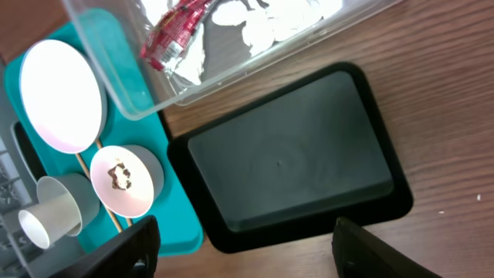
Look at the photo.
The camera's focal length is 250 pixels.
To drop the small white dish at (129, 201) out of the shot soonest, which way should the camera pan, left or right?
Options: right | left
right
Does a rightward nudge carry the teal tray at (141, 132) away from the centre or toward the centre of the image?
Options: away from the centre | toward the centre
toward the centre
